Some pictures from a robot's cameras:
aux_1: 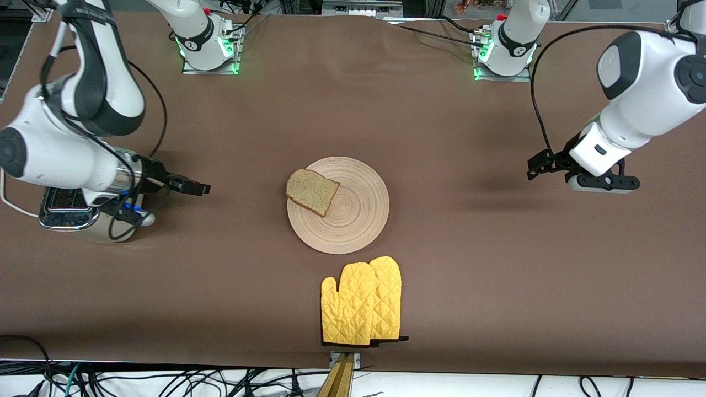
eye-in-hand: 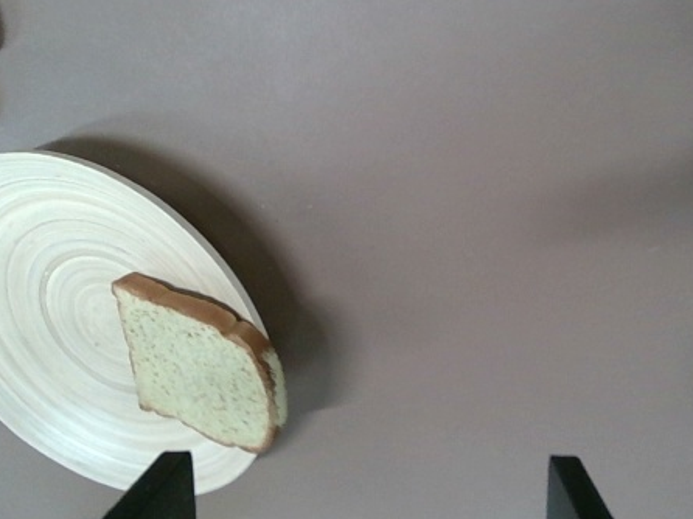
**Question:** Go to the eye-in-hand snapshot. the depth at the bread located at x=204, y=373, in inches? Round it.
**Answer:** 16

